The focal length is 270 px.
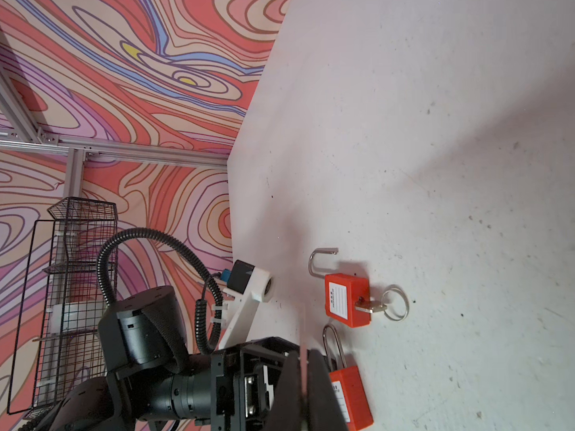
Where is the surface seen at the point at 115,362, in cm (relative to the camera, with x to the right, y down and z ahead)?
(-16.3, 13.2, 26.3)

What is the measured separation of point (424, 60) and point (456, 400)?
21.8cm

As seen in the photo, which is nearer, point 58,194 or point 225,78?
point 225,78

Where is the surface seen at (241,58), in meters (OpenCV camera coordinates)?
(-0.093, -0.297, 0.539)

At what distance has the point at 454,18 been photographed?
16.8cm

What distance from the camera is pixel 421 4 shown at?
191 mm

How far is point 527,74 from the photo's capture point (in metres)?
0.131

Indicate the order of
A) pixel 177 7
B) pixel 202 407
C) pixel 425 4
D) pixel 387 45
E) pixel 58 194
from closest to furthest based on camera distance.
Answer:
1. pixel 425 4
2. pixel 387 45
3. pixel 202 407
4. pixel 177 7
5. pixel 58 194

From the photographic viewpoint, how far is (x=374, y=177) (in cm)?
23.5

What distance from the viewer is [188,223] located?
77.7cm

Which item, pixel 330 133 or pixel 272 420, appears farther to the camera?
pixel 330 133

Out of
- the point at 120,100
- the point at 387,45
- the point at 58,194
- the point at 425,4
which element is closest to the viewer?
the point at 425,4

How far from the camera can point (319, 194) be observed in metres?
0.322

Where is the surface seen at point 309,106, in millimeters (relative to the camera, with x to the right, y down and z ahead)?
(29, -135, 348)

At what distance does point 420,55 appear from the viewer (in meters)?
0.191

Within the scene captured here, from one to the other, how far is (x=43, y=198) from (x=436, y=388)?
851mm

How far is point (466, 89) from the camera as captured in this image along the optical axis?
0.160 m

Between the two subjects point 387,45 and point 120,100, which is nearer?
point 387,45

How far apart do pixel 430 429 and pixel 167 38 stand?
63.0cm

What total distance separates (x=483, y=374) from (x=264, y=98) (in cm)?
49.6

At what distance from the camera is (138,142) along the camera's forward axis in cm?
76.3

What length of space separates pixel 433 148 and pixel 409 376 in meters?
0.160

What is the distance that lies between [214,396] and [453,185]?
9.69 inches
